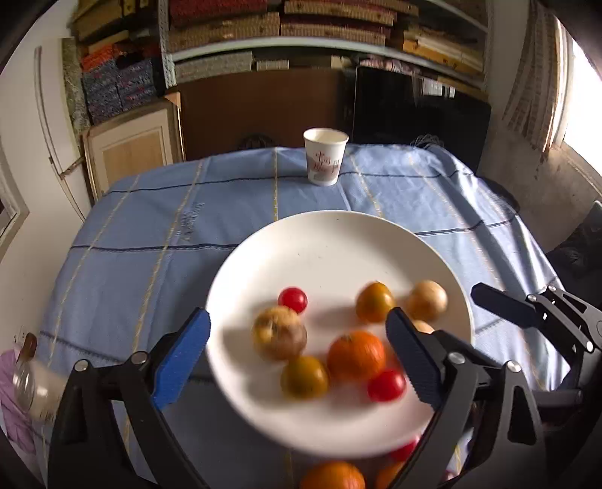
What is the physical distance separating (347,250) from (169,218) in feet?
0.888

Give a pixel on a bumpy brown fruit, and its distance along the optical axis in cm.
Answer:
[280,333], 16.6 cm

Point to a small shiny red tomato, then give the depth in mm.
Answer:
[292,299], 203 mm

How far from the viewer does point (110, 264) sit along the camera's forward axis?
254 millimetres

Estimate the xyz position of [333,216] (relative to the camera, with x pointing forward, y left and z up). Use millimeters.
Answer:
(278, -44, 38)

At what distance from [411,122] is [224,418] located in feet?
4.377

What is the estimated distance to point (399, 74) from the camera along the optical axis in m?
0.804

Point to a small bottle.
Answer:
(32, 380)

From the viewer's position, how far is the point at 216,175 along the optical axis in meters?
0.409

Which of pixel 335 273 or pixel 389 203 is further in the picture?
pixel 389 203

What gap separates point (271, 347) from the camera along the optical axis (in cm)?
16.3

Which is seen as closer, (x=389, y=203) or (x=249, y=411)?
(x=249, y=411)

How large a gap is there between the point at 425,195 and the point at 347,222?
0.214 m

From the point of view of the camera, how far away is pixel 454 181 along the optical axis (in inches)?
15.94

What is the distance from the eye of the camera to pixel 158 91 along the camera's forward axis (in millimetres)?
849

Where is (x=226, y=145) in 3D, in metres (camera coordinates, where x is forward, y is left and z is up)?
(1.067, 0.364, 0.529)

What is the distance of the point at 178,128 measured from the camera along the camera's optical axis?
90.5 centimetres

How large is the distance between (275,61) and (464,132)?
1157 mm

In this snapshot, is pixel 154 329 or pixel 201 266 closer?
pixel 154 329

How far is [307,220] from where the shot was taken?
274mm

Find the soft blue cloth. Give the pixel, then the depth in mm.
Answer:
(151, 263), 262 mm
